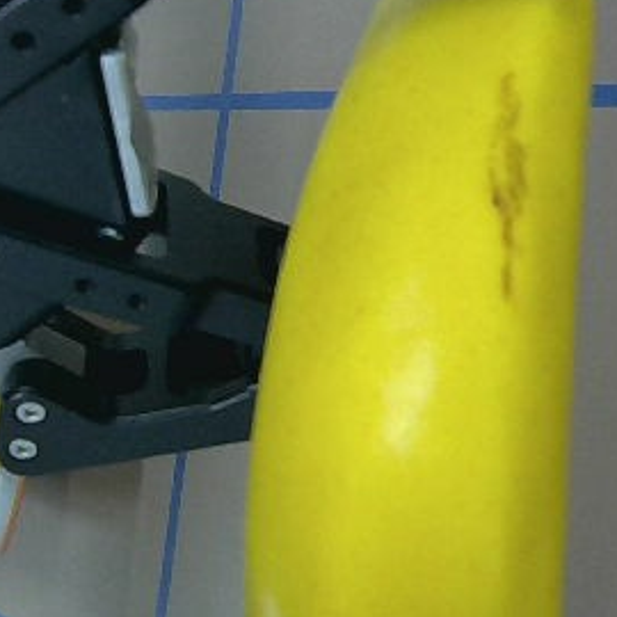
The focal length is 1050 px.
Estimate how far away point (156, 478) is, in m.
0.690
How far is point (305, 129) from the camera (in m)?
0.608
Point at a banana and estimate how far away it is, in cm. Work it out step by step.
Pixel: (405, 513)
Opposite edges: (266, 362), (570, 376)
Apparent size = sqrt((570 - 266)**2 + (376 - 362)**2) = 304 px
True size ~ 3.8 cm
Distance from the camera = focal length * true size / apparent size = 1050 * 3.8 / 304 = 13.1 cm
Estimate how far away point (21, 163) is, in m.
0.182
